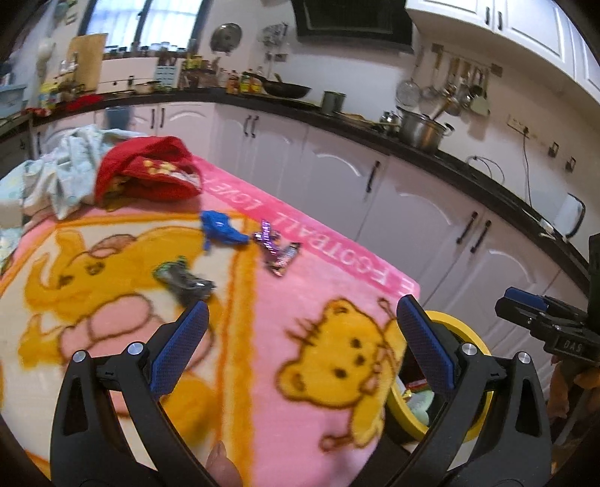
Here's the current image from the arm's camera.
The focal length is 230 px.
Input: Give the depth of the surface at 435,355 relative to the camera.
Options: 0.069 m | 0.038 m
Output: 0.069 m
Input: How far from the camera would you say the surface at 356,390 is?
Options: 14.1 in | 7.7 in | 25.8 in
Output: 7.7 in
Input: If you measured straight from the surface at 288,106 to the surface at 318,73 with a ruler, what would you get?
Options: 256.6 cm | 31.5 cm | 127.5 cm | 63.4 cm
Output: 63.4 cm
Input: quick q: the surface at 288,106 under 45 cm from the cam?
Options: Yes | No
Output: No
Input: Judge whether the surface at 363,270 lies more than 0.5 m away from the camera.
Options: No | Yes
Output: No
